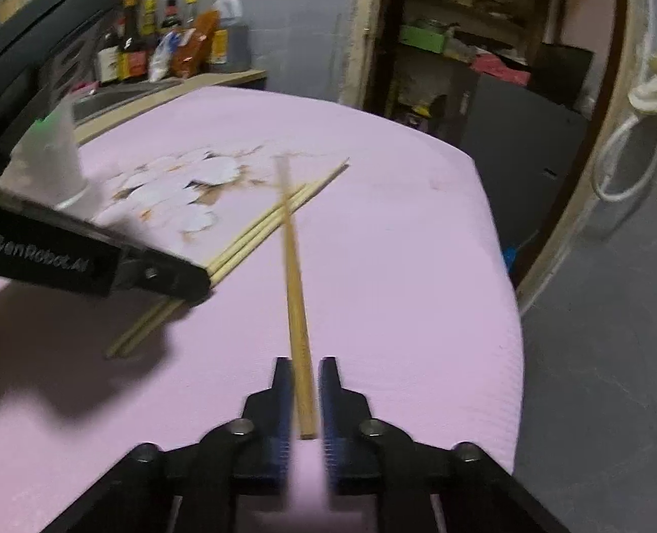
Which has the lower depth value, pixel 307,240 or pixel 291,164? Answer: pixel 307,240
Please compare pixel 391,266 and pixel 416,211 and say which is nearer to the camera. Answer: pixel 391,266
How far back from the lens is pixel 249,474? (in metres) Answer: 0.061 m
How far is pixel 455,218 from me, looking through this camera? (in metres) Answer: 0.245 m
